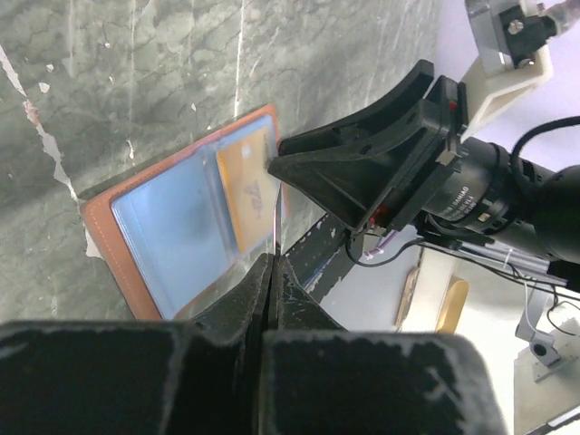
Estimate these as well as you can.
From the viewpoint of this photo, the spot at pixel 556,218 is 196mm away.
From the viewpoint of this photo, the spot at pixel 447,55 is 610mm away.
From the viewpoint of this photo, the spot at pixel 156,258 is 209mm away.
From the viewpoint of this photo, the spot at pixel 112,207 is 184mm away.
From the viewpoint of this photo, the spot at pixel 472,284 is 970mm away.
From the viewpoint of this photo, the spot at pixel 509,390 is 850mm away.
